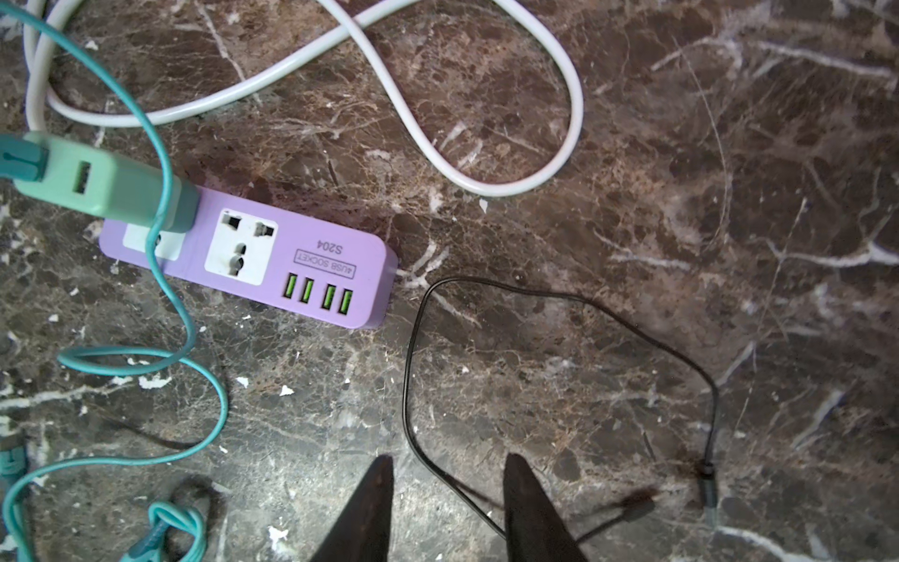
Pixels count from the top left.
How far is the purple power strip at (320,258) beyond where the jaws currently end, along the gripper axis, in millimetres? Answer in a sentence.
Counting only the direction the gripper points, the purple power strip at (320,258) is ahead of the jaw tips by 95 millimetres.
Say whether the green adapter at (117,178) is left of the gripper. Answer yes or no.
yes
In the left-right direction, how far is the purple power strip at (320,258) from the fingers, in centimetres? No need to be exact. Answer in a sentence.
Measured sideways from the fingers, the position of the purple power strip at (320,258) is 7 centimetres to the left.
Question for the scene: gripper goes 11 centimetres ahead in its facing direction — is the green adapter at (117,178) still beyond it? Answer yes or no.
no
